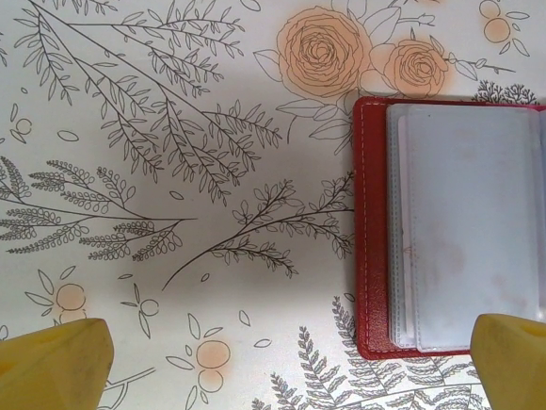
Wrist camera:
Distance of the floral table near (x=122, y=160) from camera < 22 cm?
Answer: Yes
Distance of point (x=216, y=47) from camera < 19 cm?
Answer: Yes
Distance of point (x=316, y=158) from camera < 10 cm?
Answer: No
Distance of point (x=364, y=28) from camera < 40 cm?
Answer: Yes
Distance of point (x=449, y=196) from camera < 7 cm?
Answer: No
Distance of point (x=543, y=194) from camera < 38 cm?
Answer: Yes
